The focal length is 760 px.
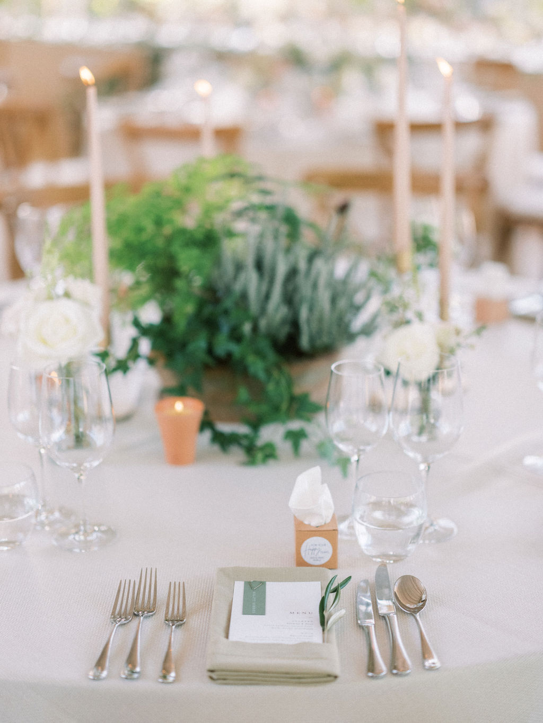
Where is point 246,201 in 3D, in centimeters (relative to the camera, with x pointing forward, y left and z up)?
(143, 5, 30)

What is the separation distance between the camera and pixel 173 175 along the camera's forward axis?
1.44 m

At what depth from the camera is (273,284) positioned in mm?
1284

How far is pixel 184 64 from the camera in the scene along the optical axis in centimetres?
639

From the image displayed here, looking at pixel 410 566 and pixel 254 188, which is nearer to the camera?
pixel 410 566

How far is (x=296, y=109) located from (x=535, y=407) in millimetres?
3348

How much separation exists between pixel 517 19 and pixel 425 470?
6769 mm

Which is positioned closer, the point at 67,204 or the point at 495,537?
the point at 495,537

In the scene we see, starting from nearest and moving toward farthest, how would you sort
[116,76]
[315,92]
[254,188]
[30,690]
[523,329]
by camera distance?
[30,690] → [254,188] → [523,329] → [315,92] → [116,76]

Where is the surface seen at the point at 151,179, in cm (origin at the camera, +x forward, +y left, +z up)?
(379, 59, 91)

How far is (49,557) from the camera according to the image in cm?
96

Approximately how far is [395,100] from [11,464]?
4231mm

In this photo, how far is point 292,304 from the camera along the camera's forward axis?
1.33 metres

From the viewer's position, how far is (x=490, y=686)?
0.77 m

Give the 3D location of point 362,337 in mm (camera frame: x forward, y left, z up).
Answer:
(1523, -182, 48)

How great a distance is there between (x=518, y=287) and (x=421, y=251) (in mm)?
491

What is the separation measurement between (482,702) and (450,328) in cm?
56

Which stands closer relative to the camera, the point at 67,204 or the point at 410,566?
the point at 410,566

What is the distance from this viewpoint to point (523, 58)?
6.21 metres

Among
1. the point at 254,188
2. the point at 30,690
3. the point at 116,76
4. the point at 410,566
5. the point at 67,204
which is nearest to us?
the point at 30,690

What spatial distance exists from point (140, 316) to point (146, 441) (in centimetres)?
41

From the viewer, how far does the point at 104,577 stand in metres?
0.92

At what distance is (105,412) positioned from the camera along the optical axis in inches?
38.8
